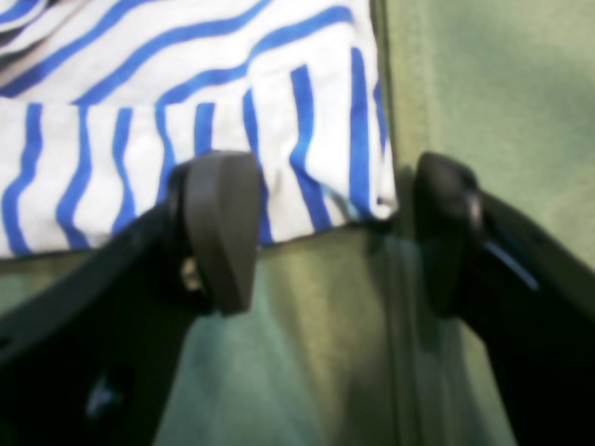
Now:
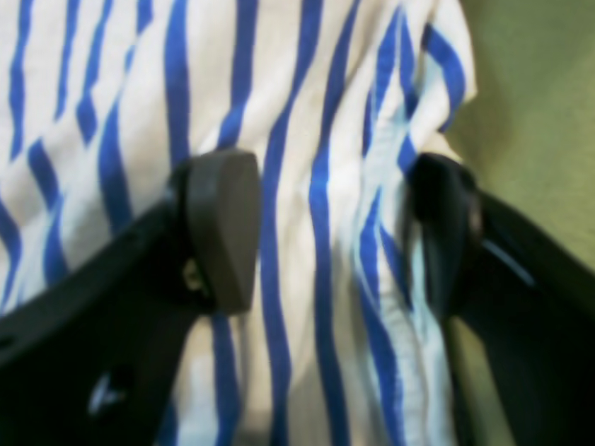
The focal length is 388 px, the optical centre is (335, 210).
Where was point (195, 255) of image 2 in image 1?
on the gripper
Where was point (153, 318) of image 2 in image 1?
on the gripper
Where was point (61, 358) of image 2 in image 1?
on the gripper
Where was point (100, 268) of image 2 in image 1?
on the gripper
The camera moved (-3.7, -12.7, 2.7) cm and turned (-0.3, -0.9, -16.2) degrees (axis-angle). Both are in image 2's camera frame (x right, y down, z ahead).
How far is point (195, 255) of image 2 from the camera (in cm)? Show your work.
Match in image 1: it moves with the camera, so can't triangulate
Estimated depth ≈ 8.4 cm
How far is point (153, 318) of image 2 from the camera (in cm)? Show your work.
Match in image 1: it moves with the camera, so can't triangulate
Estimated depth ≈ 7.7 cm
